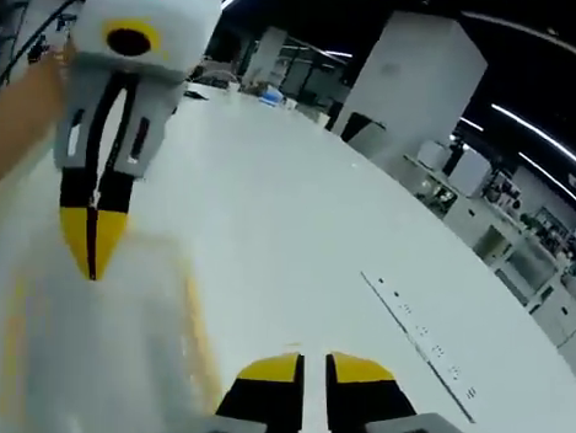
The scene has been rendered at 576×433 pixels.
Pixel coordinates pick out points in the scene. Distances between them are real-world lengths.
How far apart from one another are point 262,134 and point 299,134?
0.26 m

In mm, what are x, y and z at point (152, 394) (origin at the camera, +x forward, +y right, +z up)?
(144, -109, -131)

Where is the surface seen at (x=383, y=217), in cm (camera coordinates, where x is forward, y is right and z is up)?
(62.0, 24.0, 0.1)

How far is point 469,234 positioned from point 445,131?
1.74 meters

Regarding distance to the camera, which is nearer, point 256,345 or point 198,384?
point 198,384

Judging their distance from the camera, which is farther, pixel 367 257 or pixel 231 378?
pixel 367 257

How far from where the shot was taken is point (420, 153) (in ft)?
7.93

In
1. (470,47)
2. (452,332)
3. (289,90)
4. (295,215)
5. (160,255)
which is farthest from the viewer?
(289,90)

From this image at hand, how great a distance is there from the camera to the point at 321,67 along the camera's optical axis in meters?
5.13

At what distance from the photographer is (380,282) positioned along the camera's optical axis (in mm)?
378

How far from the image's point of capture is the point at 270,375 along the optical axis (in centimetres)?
8.1

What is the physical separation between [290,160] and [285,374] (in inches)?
26.20

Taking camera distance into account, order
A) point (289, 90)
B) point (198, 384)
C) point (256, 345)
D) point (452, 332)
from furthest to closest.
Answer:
point (289, 90) > point (452, 332) > point (256, 345) > point (198, 384)

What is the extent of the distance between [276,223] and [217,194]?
4.40 inches

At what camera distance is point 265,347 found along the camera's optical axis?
221mm

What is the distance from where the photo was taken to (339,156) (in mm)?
998

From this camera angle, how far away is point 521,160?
11.733ft

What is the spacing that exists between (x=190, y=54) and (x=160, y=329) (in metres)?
0.21

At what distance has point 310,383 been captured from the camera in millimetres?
201

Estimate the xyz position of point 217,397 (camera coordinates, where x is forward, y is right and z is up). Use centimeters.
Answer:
(16.3, -6.0, -14.1)

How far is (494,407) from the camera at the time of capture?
19.9 cm

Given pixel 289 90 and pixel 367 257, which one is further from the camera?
pixel 289 90

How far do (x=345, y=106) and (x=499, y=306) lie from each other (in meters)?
3.38
